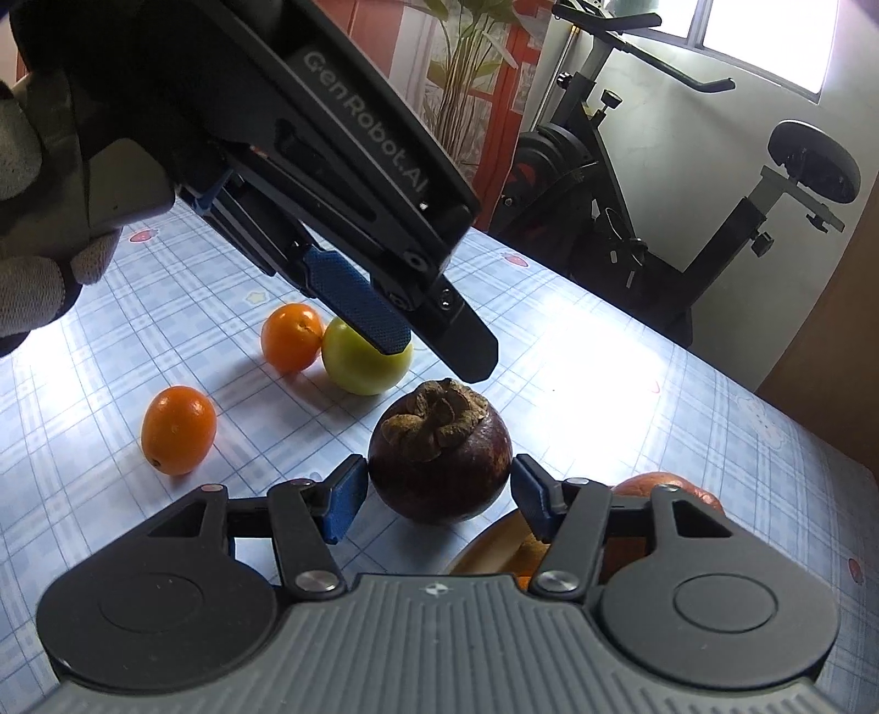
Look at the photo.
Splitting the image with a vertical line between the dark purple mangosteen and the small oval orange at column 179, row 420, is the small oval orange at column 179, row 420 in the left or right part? left
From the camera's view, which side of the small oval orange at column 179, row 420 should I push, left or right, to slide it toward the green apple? left
